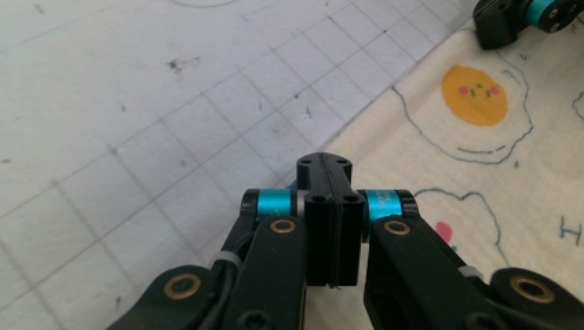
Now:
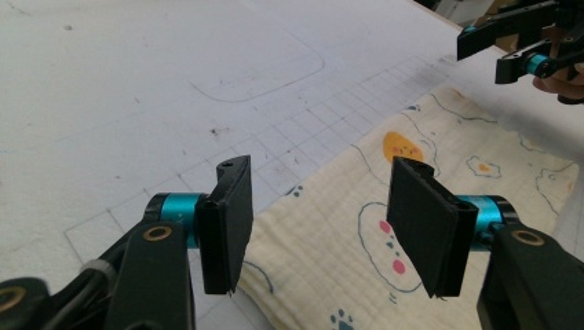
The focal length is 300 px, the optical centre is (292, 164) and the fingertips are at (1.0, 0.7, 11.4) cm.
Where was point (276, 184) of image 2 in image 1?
[274, 158]
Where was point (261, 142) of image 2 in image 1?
[252, 81]
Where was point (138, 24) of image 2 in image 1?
out of view
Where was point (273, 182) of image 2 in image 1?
[270, 153]
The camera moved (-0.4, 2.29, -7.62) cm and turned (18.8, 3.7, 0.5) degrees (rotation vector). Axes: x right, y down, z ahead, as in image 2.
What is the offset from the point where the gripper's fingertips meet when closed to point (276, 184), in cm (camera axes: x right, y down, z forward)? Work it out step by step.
Match in image 1: (274, 158)
Lens distortion: small
With the camera's turn undone = (274, 158) rotated by (-18.8, -3.7, -0.5) degrees = (253, 260)
Shift in y = 260 - 184 = 76 px
Pixels from centre = 260 - 164 = 96 px
Depth = (focal length × move down - pixels from centre × move ahead) / shift = (300 × 2.29 - 96 × (-7.62)) / 76 = (687 - (-731.52)) / 76 = 1418.52 / 76 = 18.7 cm
Right of the camera = (x - centre x) × depth / focal length = (276 - 292) × 18.7 / 300 = -1.0 cm
Down from the camera = (y - centre y) × depth / focal length = (184 - 164) × 18.7 / 300 = 1.2 cm
From the fingertips = (right, down, depth) - fingertips = (-1.0, 1.2, 18.7) - (1.0, 0.7, 11.4) = (-2.0, 0.5, 7.3) cm
Would the fingertips close on that exact spot? no
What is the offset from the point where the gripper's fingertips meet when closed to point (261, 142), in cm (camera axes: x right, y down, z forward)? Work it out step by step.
Match in image 1: (252, 81)
Lens distortion: small
With the camera's turn undone = (252, 81) rotated by (-18.8, -3.7, -0.5) degrees = (233, 182)
Shift in y = 182 - 142 = 40 px
Pixels from centre = 182 - 164 = 18 px
Depth = (focal length × move down - pixels from centre × move ahead) / shift = (300 × 2.29 - 18 × (-7.62)) / 40 = (687 - (-137.16)) / 40 = 824.16 / 40 = 20.6 cm
Right of the camera = (x - centre x) × depth / focal length = (261 - 292) × 20.6 / 300 = -2.1 cm
Down from the camera = (y - centre y) × depth / focal length = (142 - 164) × 20.6 / 300 = -1.5 cm
From the fingertips = (right, down, depth) - fingertips = (-2.1, -1.5, 20.6) - (1.0, 0.7, 11.4) = (-3.1, -2.2, 9.2) cm
Would the fingertips close on that exact spot? no
